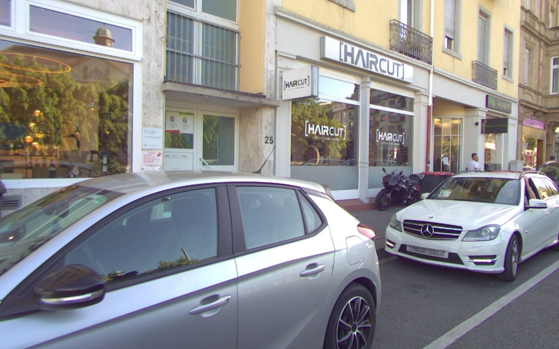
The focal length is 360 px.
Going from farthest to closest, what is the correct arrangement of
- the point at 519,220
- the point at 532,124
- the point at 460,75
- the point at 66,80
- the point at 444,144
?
1. the point at 532,124
2. the point at 444,144
3. the point at 460,75
4. the point at 66,80
5. the point at 519,220

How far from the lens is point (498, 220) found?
481cm

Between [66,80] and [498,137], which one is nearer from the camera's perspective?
[66,80]

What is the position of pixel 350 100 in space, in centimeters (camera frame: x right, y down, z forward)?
(194, -194, 983)

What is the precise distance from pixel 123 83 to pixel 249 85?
256cm

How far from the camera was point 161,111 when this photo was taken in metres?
6.25

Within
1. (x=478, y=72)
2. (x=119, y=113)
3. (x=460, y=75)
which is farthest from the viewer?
(x=478, y=72)

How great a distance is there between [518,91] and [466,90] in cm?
594

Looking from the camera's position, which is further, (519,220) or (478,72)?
(478,72)

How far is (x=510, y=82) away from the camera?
16976 mm

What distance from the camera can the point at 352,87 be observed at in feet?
33.0

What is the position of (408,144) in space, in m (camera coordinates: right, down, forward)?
(4.24, -0.94, 11.91)

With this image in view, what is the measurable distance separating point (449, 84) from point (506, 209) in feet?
30.2

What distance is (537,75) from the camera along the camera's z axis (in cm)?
1953

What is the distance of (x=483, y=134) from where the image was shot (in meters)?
15.3

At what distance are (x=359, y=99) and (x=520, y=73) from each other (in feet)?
42.2

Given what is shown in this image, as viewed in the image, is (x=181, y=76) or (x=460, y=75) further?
(x=460, y=75)

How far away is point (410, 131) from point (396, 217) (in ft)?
23.7

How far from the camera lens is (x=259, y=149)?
779cm

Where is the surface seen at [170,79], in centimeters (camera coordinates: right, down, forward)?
(-183, -154, 612)

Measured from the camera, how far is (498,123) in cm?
1481

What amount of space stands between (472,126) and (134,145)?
1406 cm

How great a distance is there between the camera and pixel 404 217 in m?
5.52
